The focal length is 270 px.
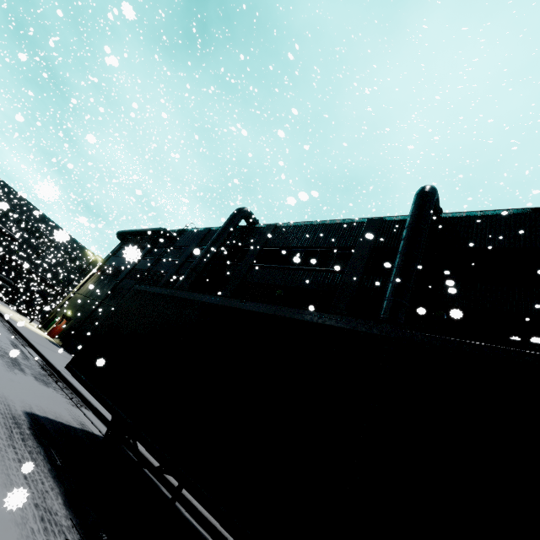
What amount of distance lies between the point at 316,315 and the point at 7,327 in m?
23.8

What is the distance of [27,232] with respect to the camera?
47.4 metres

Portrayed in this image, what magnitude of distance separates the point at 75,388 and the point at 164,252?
1834 centimetres

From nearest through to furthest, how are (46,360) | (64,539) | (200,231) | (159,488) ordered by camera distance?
(64,539), (159,488), (46,360), (200,231)

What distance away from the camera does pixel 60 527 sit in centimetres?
356

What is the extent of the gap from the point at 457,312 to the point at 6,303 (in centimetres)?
6116

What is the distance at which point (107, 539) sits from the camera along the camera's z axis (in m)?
3.85

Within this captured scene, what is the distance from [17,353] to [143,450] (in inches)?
166

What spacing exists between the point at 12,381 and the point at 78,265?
5480 centimetres

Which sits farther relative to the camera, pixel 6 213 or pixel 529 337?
pixel 6 213

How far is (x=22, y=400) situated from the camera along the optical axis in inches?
284

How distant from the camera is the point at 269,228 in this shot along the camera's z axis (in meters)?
21.1

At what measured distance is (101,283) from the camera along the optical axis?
29688 millimetres

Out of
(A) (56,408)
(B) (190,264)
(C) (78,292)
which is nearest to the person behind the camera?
(A) (56,408)

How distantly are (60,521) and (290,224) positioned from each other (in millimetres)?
18535

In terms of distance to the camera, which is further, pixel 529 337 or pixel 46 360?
pixel 46 360

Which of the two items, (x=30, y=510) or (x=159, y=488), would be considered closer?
(x=30, y=510)

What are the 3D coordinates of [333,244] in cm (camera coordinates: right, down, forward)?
(397, -160, 1681)

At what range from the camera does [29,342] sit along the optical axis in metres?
16.2

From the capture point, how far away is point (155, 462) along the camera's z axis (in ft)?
23.7

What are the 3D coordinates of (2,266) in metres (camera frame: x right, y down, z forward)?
(-40.64, -0.58, 41.09)

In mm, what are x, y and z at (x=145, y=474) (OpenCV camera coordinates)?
(-3128, 5142, 6785)

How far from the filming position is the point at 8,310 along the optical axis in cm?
2973
